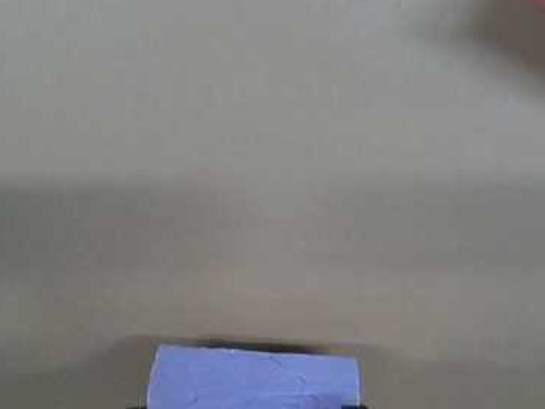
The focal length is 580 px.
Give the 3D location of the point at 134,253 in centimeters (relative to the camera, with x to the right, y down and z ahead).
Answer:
(-4.6, 1.6, 19.4)

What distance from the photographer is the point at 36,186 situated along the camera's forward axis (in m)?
0.189

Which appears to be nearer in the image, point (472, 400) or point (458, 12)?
point (458, 12)

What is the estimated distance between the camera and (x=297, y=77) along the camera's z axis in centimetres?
18.6

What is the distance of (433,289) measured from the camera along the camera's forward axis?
7.82 inches

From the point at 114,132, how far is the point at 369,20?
8.8cm

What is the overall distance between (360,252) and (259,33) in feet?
0.258

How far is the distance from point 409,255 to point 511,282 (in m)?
0.037

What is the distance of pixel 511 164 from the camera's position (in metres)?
0.193

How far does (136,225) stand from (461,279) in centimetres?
11.2

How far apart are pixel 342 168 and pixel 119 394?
11.1cm

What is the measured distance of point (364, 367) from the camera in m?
0.203

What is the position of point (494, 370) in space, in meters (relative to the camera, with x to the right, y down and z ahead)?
(0.079, 0.059, 0.203)

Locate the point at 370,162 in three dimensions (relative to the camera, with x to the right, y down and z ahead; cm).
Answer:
(3.2, -1.4, 19.1)

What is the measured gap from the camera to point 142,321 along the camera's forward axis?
198 mm

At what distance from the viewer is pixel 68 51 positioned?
0.601ft

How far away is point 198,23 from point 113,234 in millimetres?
73

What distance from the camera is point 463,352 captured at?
0.663 feet

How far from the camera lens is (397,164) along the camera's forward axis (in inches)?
7.56

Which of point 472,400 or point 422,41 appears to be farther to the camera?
point 472,400
